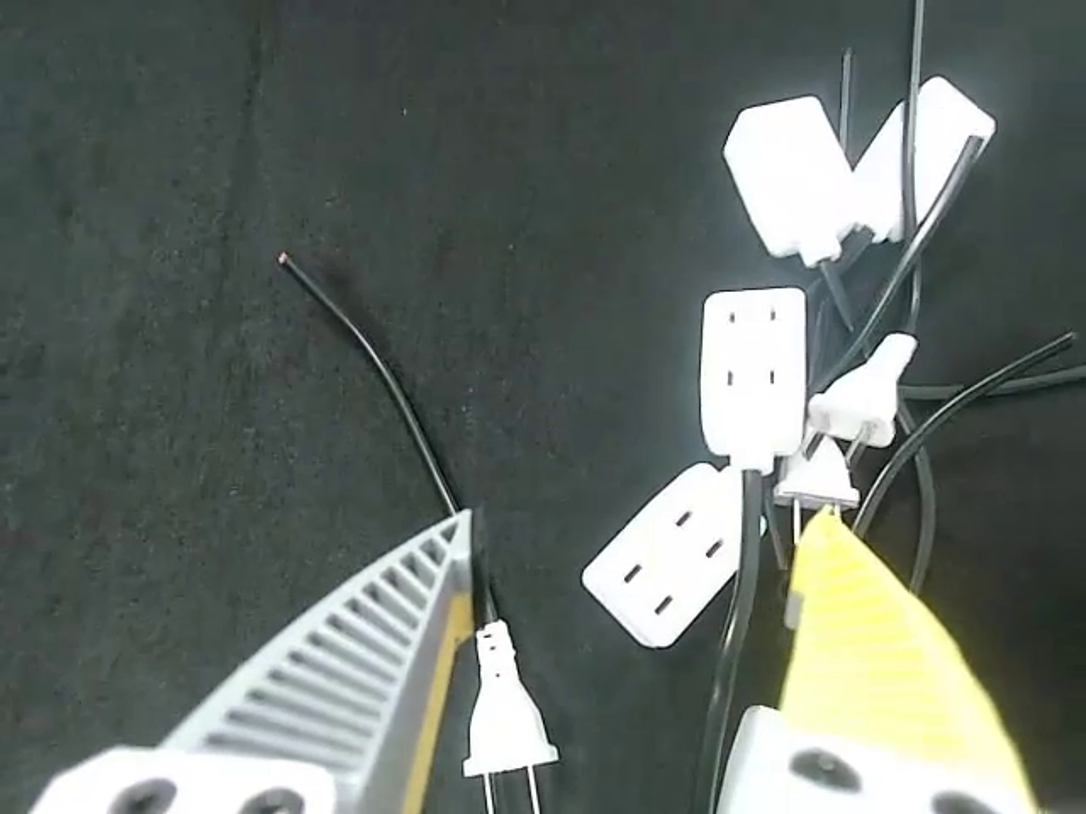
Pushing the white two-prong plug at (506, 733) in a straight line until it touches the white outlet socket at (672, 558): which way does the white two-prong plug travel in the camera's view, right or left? Right
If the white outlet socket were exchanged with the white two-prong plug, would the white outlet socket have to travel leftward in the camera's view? Yes
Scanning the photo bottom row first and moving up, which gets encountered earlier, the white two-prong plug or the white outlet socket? The white two-prong plug
